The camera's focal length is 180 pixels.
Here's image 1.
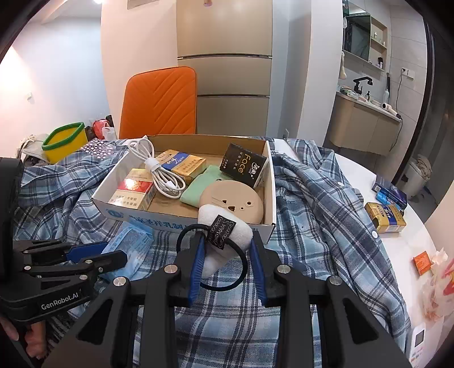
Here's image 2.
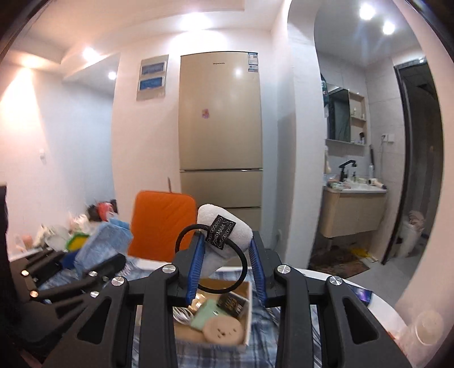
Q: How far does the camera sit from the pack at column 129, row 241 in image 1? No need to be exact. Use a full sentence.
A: The camera is separated from the pack at column 129, row 241 in image 1 by 6 inches.
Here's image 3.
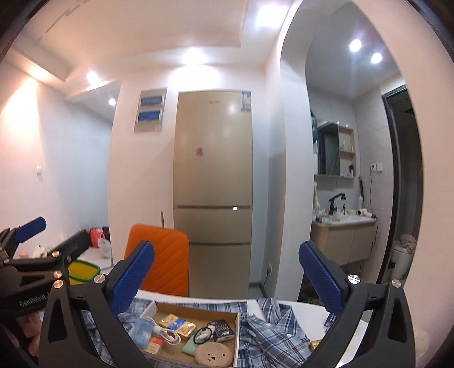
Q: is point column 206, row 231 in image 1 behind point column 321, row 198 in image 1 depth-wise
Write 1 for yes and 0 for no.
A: 0
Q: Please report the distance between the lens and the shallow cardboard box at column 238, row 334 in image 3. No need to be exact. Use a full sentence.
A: By my estimate, the shallow cardboard box at column 238, row 334 in image 3 is 11 inches from the camera.
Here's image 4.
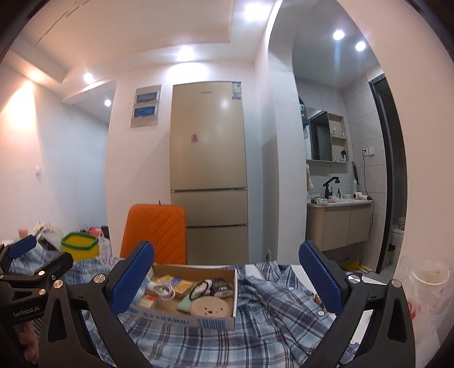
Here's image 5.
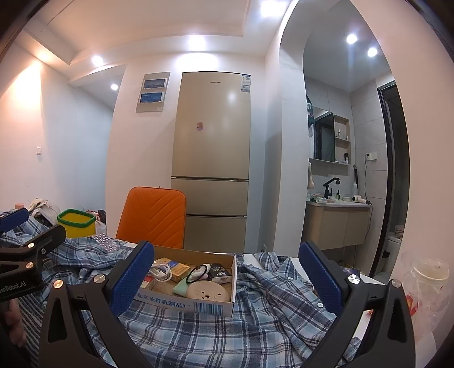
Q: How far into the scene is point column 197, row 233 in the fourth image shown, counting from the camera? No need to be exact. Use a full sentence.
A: Point column 197, row 233 in the fourth image shown is at a depth of 44 inches.
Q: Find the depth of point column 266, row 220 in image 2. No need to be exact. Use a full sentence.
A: The camera sees point column 266, row 220 in image 2 at a depth of 66 inches.
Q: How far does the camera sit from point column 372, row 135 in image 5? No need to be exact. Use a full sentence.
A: The camera sees point column 372, row 135 in image 5 at a depth of 54 inches.
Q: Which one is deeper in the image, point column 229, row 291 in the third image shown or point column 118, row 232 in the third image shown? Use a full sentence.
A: Ranking point column 118, row 232 in the third image shown and point column 229, row 291 in the third image shown by depth, the farther comes out as point column 118, row 232 in the third image shown.
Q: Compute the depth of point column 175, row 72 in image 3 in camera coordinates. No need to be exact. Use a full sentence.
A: Seen from the camera, point column 175, row 72 in image 3 lies at a depth of 60 inches.
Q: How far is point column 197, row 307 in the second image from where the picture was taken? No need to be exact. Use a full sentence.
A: Point column 197, row 307 in the second image is at a depth of 12 inches.
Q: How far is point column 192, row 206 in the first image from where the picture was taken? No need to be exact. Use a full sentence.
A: Point column 192, row 206 in the first image has a depth from the camera of 9 inches.
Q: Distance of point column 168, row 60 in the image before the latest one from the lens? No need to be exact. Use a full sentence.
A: Looking through the camera, point column 168, row 60 in the image before the latest one is about 59 inches away.
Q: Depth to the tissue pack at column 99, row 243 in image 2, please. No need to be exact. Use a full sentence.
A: From where the picture was taken, the tissue pack at column 99, row 243 in image 2 is about 5 inches away.
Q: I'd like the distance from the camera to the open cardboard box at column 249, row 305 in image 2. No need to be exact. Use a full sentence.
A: By my estimate, the open cardboard box at column 249, row 305 in image 2 is 12 inches from the camera.
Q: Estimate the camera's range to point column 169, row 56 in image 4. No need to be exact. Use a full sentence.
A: Seen from the camera, point column 169, row 56 in image 4 lies at a depth of 56 inches.
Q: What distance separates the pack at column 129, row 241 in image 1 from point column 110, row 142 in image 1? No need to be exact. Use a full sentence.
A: The straight-line distance between the pack at column 129, row 241 in image 1 and point column 110, row 142 in image 1 is 14 inches.
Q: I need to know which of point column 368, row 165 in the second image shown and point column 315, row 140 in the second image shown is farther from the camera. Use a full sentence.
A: Of point column 368, row 165 in the second image shown and point column 315, row 140 in the second image shown, the one with the larger depth is point column 368, row 165 in the second image shown.
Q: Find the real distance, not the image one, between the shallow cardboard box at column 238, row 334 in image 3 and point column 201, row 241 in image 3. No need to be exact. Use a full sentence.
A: The Euclidean distance from the shallow cardboard box at column 238, row 334 in image 3 to point column 201, row 241 in image 3 measures 32 inches.
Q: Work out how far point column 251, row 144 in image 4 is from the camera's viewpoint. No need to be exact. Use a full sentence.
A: Point column 251, row 144 in image 4 lies at roughly 65 inches from the camera.
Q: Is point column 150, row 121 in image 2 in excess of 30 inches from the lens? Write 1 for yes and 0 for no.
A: 1
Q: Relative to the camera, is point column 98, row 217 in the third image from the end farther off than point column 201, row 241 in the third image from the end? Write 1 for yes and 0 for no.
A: 1
